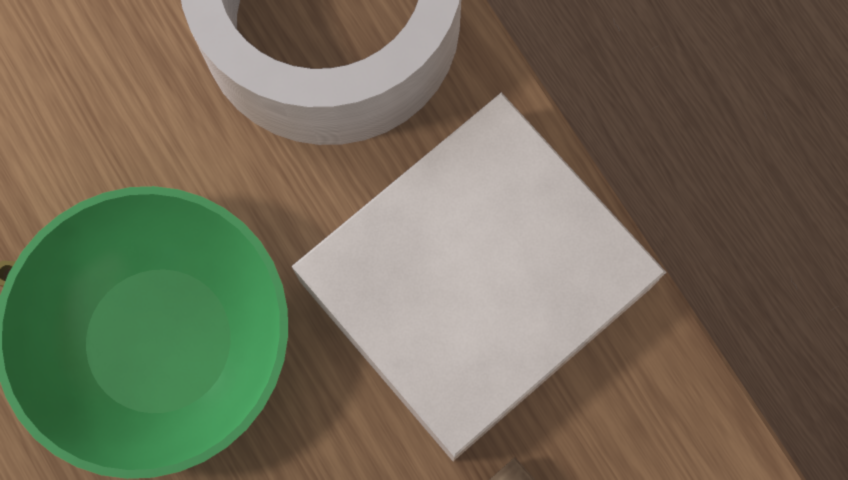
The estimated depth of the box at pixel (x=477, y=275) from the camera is 18.4in.
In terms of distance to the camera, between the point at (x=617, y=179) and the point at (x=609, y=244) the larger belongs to the point at (x=617, y=179).
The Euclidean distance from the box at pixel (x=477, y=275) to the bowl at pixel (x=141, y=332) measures 5.2in.
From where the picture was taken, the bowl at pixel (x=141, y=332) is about 19.4in away.
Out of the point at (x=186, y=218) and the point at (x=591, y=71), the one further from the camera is the point at (x=591, y=71).
